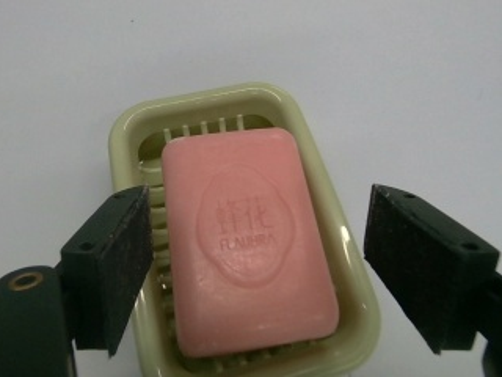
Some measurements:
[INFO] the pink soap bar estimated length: 7.6 centimetres
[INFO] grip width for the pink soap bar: 5.2 centimetres
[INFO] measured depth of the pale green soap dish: 13.0 centimetres
